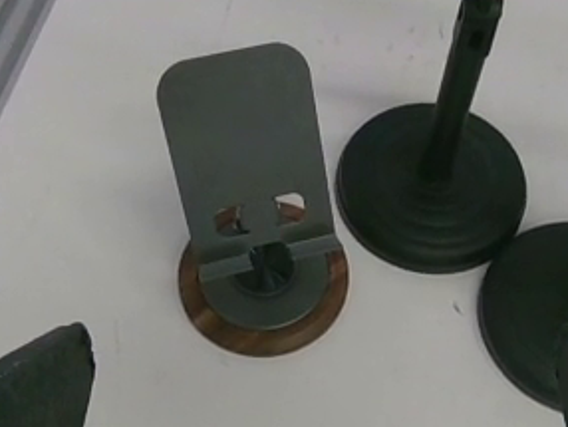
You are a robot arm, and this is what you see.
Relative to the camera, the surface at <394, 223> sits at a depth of 17.2 inches.
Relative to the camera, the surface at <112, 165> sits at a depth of 18.8 inches.
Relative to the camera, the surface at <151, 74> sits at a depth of 20.3 inches.
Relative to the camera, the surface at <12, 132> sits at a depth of 19.4 inches.
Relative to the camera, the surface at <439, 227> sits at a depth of 17.1 inches.
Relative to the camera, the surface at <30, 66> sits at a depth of 20.5 inches.
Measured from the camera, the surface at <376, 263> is 17.3 inches away.
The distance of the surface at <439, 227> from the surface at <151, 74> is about 8.4 inches.
